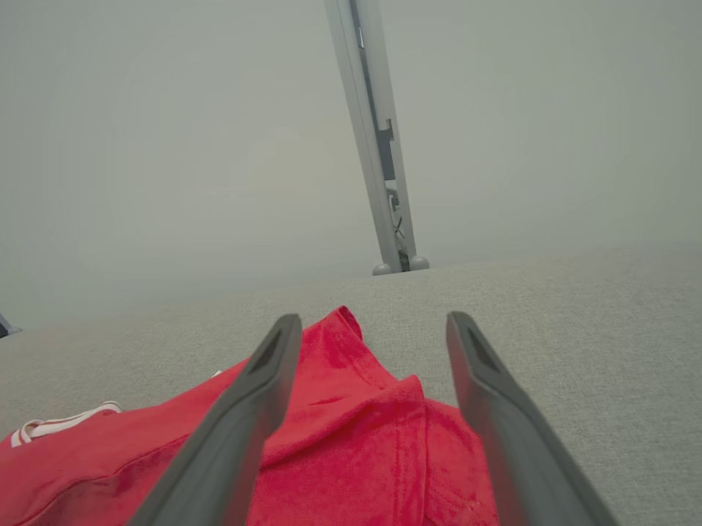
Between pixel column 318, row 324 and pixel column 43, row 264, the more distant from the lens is pixel column 43, row 264.
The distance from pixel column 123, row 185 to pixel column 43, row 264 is thirty-one centimetres.
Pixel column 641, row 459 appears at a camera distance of seventeen centimetres.
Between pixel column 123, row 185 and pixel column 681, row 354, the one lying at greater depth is pixel column 123, row 185.
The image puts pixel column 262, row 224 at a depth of seventy-two centimetres.
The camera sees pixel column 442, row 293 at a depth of thirty-six centimetres.
